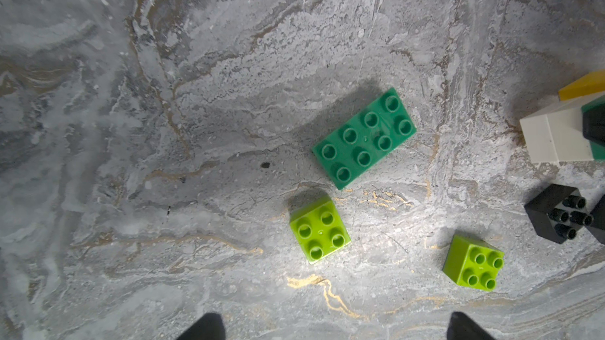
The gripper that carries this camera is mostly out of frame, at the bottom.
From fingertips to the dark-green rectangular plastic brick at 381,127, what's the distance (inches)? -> roughly 4.2 in
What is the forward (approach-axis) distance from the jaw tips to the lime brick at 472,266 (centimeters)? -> About 7.5 cm, forward only.
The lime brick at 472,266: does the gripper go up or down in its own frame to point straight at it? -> In the tool frame, pointing straight at the lime brick at 472,266 requires the gripper to move down.
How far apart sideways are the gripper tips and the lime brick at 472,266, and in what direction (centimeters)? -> 10.0 cm to the right.
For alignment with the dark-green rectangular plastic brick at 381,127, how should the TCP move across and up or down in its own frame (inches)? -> Move the gripper 1.1 in to the right and 2.1 in up.
